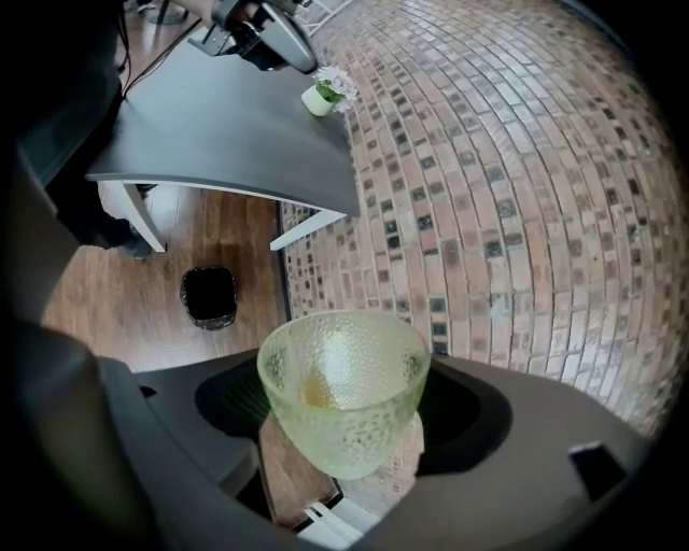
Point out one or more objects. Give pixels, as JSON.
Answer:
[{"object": "pebbled green glass cup", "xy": [342, 393]}]

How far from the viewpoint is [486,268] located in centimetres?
36.4

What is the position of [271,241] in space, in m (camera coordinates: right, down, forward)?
(-0.536, -0.215, 1.121)

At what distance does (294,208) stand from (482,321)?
1.110m

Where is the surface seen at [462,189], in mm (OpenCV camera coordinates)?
(344, -237, 385)

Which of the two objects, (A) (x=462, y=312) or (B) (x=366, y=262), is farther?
(B) (x=366, y=262)

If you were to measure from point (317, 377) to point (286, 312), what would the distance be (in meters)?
1.122

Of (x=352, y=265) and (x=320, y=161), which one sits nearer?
(x=320, y=161)

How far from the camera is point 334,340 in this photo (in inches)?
3.91

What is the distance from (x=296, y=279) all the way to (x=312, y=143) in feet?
2.442

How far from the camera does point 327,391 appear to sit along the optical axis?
9.8 centimetres

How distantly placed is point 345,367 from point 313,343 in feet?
0.090

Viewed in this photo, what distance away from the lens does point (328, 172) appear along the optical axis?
528mm

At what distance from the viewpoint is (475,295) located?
386 millimetres

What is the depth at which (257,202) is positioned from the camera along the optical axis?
106.9cm

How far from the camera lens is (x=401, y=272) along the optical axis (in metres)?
0.543

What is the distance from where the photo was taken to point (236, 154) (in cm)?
29.4

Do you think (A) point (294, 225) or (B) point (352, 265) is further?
(A) point (294, 225)
